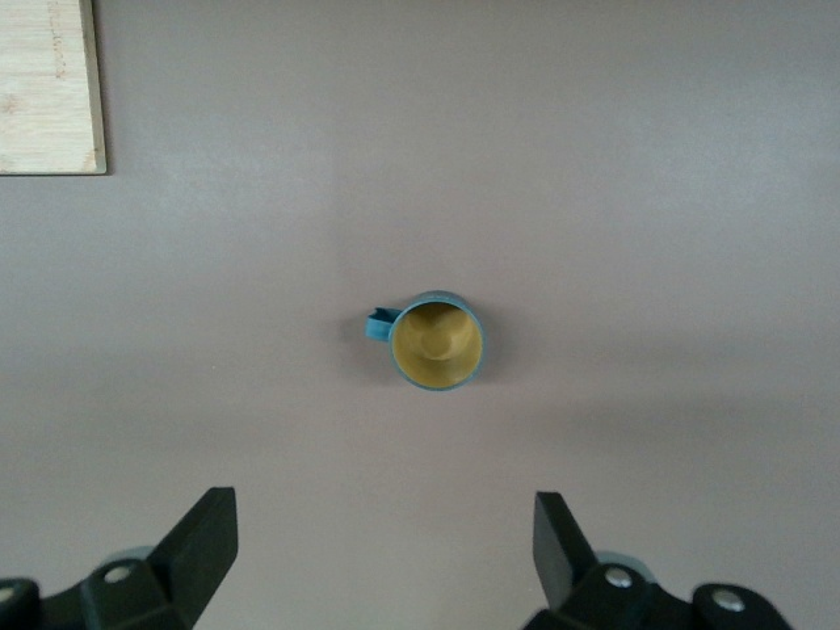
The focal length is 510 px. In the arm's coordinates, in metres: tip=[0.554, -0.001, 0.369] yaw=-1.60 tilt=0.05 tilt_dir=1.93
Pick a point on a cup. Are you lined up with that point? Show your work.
Cup: pixel (433, 337)
Where the gripper would land: (425, 327)
Error right in the image ≈ 0.008 m
Error up in the image ≈ -0.011 m
Image right, in the arm's axes = (cos(yaw), sin(yaw)) = (cos(-1.60), sin(-1.60)) = (-0.029, -1.000)
Image up, in the arm's axes = (-sin(yaw), cos(yaw)) = (1.000, -0.029)
Move = error right × image right + error up × image up = 0.008 × (-0.029, -1.000) + (-0.011) × (1.000, -0.029) = (-0.011, -0.008) m
New position = tip + move = (0.554, -0.001) + (-0.011, -0.008) = (0.543, -0.009) m
Distance to move = √((-0.011)² + (-0.008)²) = 0.014 m
Lined up (within 0.02 m)? 0.014 < 0.02, so yes
